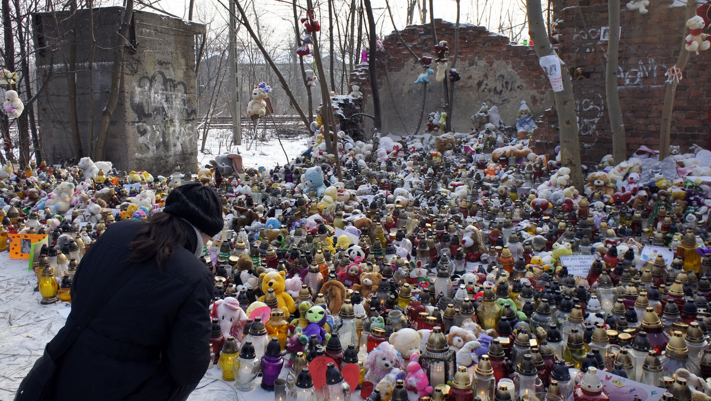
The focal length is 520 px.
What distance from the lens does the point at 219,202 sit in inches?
81.4

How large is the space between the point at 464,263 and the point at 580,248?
99 centimetres

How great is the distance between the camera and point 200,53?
38.6 ft

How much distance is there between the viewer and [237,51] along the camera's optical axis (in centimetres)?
1661

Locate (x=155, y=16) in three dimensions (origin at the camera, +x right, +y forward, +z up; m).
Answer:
(-3.67, 9.58, 3.37)

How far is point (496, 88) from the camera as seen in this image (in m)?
11.1

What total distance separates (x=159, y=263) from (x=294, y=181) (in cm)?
578

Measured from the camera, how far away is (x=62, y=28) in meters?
9.31

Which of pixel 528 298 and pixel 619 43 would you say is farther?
pixel 619 43

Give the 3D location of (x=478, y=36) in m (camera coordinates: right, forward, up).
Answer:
(2.63, 11.20, 3.51)

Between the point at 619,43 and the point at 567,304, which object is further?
the point at 619,43

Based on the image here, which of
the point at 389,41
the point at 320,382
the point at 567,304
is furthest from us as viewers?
the point at 389,41

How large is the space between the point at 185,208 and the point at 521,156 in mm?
6899

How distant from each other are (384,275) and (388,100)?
9.39 metres

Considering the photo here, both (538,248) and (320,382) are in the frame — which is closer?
(320,382)

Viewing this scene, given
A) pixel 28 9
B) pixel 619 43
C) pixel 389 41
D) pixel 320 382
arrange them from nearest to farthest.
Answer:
1. pixel 320 382
2. pixel 619 43
3. pixel 28 9
4. pixel 389 41

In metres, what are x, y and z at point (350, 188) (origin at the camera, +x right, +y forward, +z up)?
(-0.07, 7.18, 0.16)

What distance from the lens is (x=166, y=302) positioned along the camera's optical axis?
1.75m

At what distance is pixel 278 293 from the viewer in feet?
11.0

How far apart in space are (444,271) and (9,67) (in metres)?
9.05

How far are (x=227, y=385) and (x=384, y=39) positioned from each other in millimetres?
10706

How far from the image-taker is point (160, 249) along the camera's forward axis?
5.79ft

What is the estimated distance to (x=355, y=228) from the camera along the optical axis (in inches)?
189
